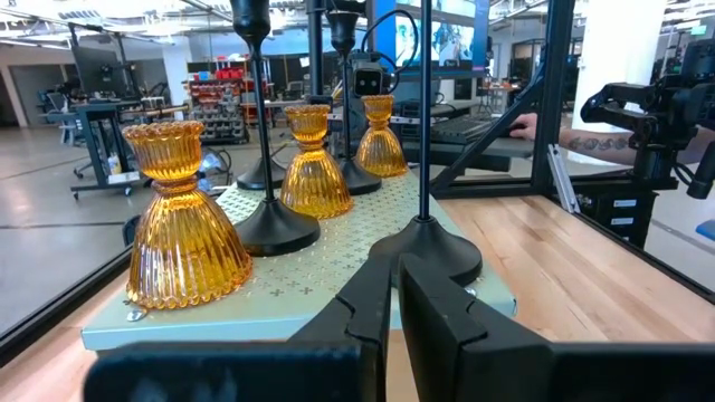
Any idea how far the amber holder at (183, 218) is from pixel (242, 245)?
(1) 0.037 m
(2) 0.068 m
(2) 0.068 m
Is pixel (76, 210) set back farther from the camera than pixel (285, 290)?
(1) Yes
(2) No
(1) Yes
Answer this for the image: the amber holder at (183, 218) closer to the camera than pixel (374, 106)?
(1) Yes
(2) No
(1) Yes
Order pixel (275, 385) and pixel (242, 245) by distance to the camera: which is closest?
(1) pixel (275, 385)
(2) pixel (242, 245)
(1) pixel (275, 385)
So how far away from us is pixel (549, 245) in this picture?
(1) 0.662 m
(2) 0.436 m
(2) 0.436 m
